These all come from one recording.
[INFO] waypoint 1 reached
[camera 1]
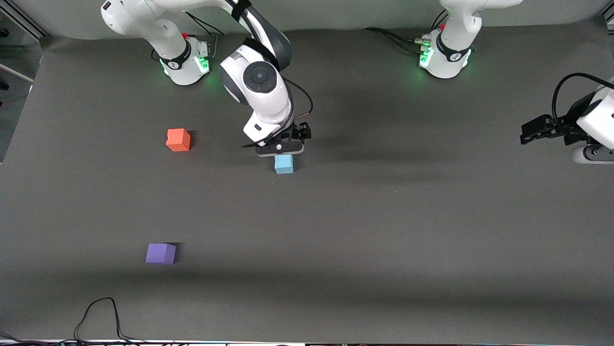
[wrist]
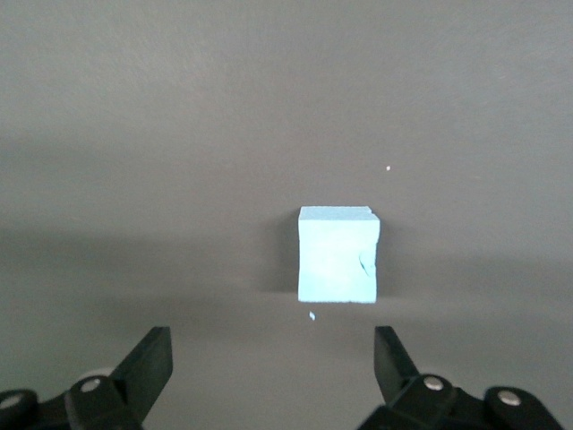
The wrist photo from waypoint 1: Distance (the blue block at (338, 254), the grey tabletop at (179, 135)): 16.9 centimetres
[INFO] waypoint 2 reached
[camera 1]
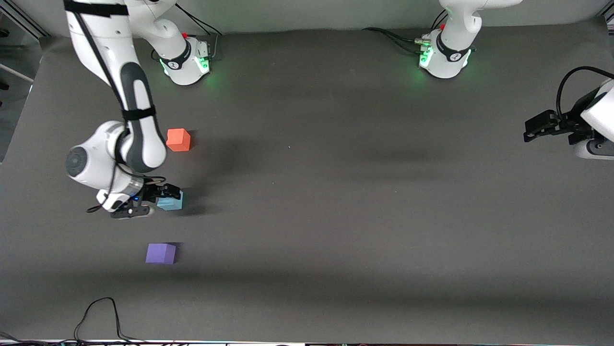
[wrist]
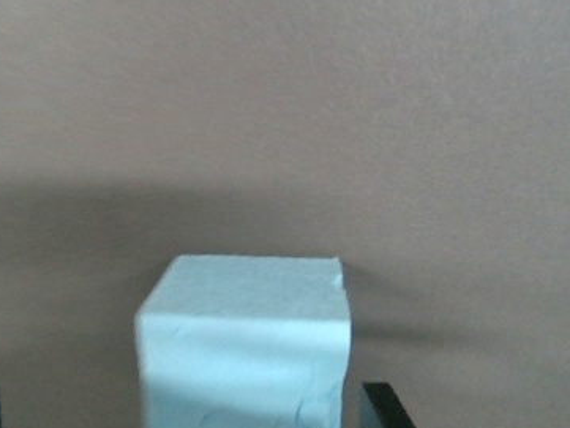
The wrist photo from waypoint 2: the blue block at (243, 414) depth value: 15.8 centimetres
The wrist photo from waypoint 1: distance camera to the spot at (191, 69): 28.6 centimetres
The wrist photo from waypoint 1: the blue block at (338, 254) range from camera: 24.9 centimetres
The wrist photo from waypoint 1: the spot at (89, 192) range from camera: 31.0 centimetres
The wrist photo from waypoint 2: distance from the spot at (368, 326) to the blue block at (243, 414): 8.0 centimetres
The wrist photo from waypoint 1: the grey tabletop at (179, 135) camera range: 29.7 centimetres
